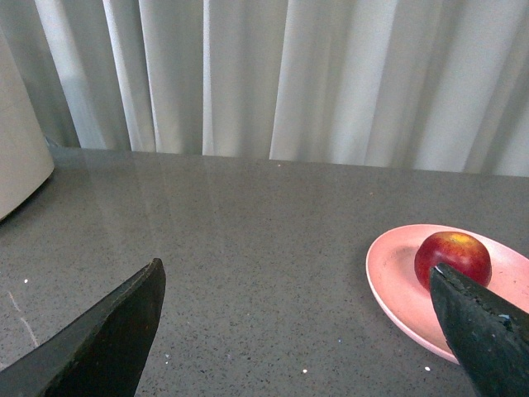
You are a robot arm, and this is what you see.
<question>Is the apple at [452, 255] on the left or right of the gripper as seen in the photo?</question>
<answer>right</answer>
